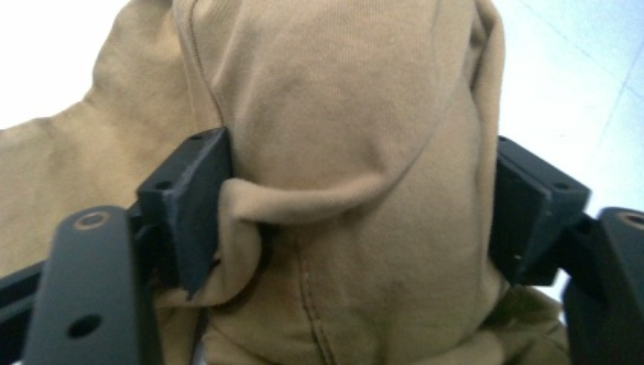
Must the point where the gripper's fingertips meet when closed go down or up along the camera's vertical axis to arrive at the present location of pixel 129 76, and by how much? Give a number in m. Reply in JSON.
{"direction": "up", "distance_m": 0.032}

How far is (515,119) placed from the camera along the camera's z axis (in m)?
0.158

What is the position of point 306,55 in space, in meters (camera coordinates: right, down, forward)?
(-0.004, -0.029, 0.075)

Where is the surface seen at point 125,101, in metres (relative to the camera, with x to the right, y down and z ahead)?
(-0.067, -0.028, 0.112)

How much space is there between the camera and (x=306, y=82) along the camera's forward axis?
0.075 metres

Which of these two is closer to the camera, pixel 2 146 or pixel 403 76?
pixel 403 76

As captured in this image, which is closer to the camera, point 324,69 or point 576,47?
point 324,69

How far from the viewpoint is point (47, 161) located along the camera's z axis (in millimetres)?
103

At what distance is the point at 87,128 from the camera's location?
0.109 meters

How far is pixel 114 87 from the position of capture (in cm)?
11.2

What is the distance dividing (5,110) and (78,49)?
3.2cm

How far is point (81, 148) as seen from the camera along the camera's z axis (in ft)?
0.349

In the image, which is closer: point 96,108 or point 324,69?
point 324,69

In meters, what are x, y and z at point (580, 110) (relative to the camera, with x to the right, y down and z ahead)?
(0.133, -0.037, 0.168)

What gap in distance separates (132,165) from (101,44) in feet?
0.175

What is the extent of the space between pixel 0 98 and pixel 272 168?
0.107m

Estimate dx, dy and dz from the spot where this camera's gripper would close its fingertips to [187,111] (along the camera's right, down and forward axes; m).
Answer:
(-0.051, -0.020, 0.004)

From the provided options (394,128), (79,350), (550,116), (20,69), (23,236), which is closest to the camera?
(79,350)

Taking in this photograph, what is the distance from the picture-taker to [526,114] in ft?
0.523

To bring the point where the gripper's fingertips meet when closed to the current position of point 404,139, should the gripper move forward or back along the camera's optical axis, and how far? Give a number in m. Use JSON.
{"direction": "back", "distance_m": 0.035}

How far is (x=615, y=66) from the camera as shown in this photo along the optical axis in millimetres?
180

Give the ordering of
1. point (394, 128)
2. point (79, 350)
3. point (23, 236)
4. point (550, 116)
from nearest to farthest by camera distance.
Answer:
point (79, 350) → point (394, 128) → point (23, 236) → point (550, 116)

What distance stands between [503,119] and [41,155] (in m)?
0.184

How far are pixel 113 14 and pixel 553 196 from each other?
15.8 centimetres

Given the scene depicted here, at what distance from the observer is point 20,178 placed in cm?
10.0

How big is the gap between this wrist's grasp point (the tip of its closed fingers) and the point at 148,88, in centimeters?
7.0
